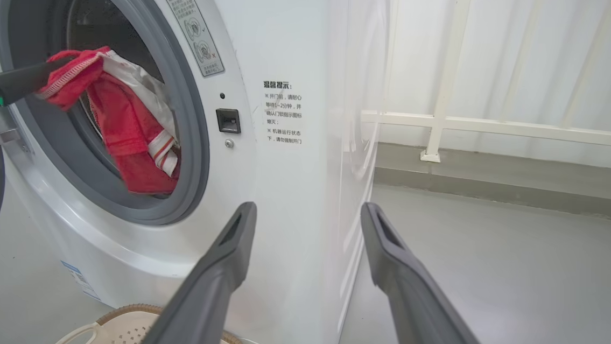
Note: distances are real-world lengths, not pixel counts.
dist the spot at pixel [168, 80] to the spot at pixel [227, 132] ... 2.9 inches.
distance from the spot at pixel [293, 220] to the spot at pixel [485, 12] ... 45.9 inches.
the spot at pixel [567, 154] to the spot at pixel [513, 103] straight line ... 13.1 inches.
the spot at pixel [293, 220] observed depth ... 9.9 inches.
depth to the spot at pixel [485, 12] ... 38.4 inches.
